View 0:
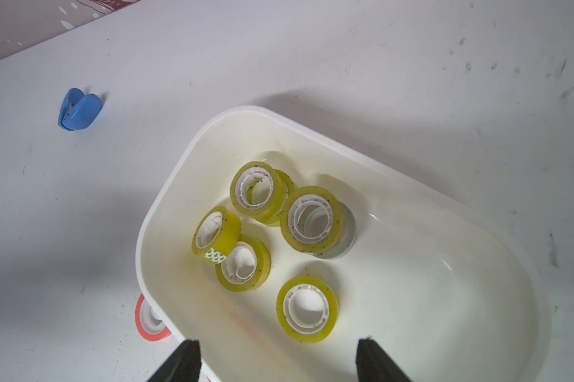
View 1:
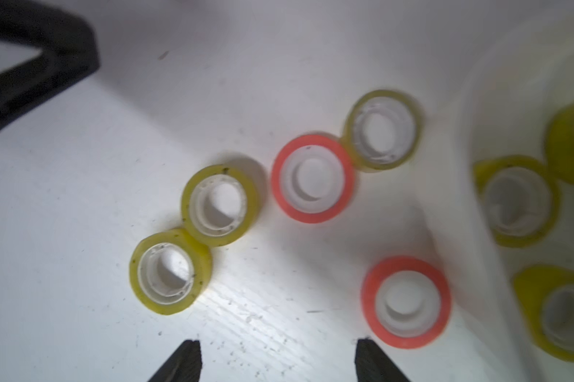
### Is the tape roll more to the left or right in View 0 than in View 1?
right

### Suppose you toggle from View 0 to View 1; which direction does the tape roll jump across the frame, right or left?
left

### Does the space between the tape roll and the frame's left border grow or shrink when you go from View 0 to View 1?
shrink

